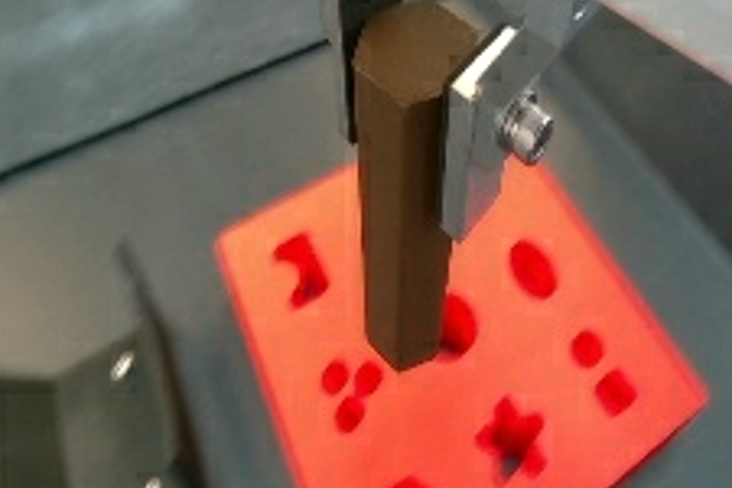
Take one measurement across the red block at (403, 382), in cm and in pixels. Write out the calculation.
Real size ≈ 23.1 cm
Endpoints: (293, 463), (598, 241)
Apparent size = √((598 − 293)² + (463 − 241)²) = 377 px
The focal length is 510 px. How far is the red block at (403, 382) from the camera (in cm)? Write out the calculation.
Depth = focal length × real size ÷ apparent size = 510 × 23.1 ÷ 377 = 31.2 cm
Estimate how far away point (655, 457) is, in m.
0.34
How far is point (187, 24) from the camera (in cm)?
47.4
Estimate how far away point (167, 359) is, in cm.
33.3
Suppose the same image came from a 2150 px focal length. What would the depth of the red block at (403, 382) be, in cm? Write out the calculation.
Depth = focal length × real size ÷ apparent size = 2150 × 23.1 ÷ 377 = 131.7 cm
